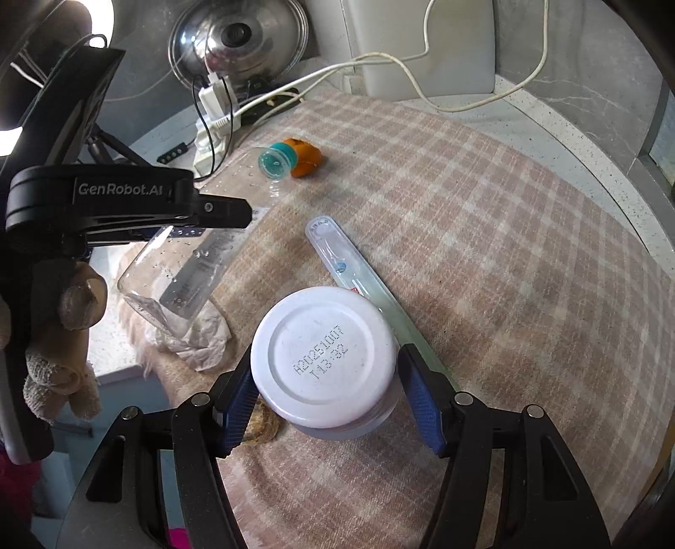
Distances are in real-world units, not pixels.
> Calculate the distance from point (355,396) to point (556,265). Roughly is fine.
approximately 21 centimeters
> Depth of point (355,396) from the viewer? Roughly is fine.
approximately 8 centimeters
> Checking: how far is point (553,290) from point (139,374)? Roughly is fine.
approximately 41 centimeters
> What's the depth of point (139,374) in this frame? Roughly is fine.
approximately 22 centimeters
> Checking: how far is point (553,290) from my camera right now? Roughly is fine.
approximately 16 centimeters
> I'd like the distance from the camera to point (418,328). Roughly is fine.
approximately 17 centimeters
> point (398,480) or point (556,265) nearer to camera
point (398,480)
